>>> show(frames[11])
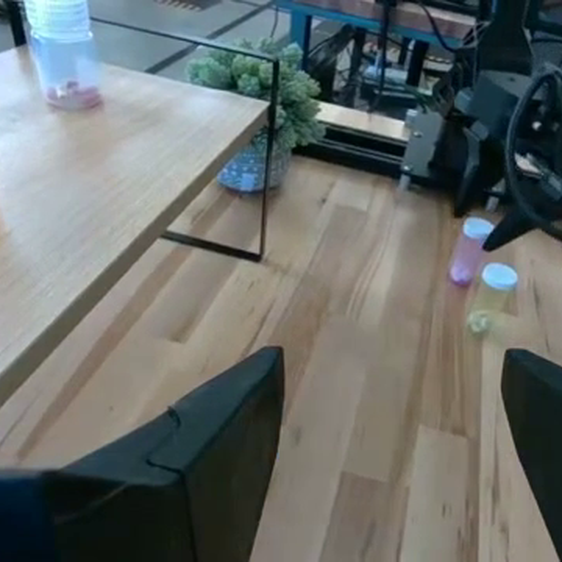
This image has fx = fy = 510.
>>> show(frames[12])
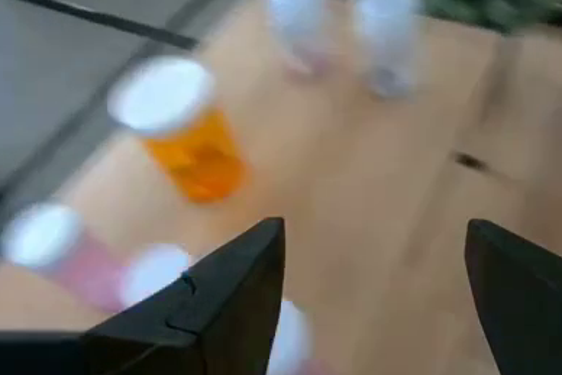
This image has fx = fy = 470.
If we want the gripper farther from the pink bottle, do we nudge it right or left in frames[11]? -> left
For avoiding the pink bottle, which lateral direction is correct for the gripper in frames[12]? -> right
